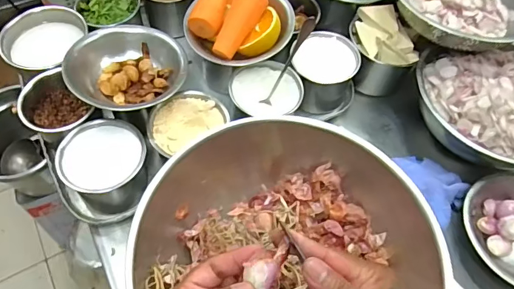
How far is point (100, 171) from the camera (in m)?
0.488
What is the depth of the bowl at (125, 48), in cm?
54.2
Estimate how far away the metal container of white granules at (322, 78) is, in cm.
62.4
